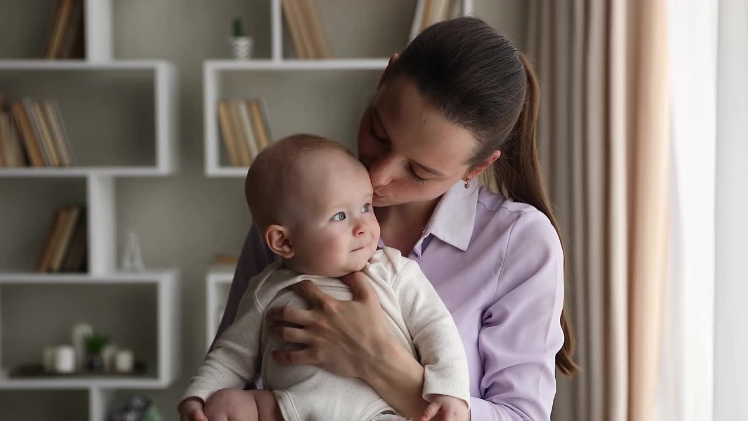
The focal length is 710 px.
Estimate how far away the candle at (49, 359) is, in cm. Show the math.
Edges: (49, 346), (47, 372)
Actual size ≈ 11.3 cm
Size in the image = sqrt((49 - 47)^2 + (372 - 346)^2) = 26 px
Depth = focal length * actual size / size in the image = 710 * 11.3 / 26 = 308.6 cm
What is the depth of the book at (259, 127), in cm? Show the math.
Edges: (253, 99), (265, 147)
Actual size ≈ 20.9 cm
Size in the image = sqrt((265 - 253)^2 + (147 - 99)^2) = 49 px
Depth = focal length * actual size / size in the image = 710 * 20.9 / 49 = 302.8 cm
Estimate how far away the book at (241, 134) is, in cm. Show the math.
Edges: (235, 101), (247, 166)
Actual size ≈ 28.1 cm
Size in the image = sqrt((247 - 235)^2 + (166 - 101)^2) = 66 px
Depth = focal length * actual size / size in the image = 710 * 28.1 / 66 = 302.3 cm
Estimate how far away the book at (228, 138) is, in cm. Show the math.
Edges: (220, 101), (234, 166)
Actual size ≈ 27.8 cm
Size in the image = sqrt((234 - 220)^2 + (166 - 101)^2) = 66 px
Depth = focal length * actual size / size in the image = 710 * 27.8 / 66 = 299.1 cm
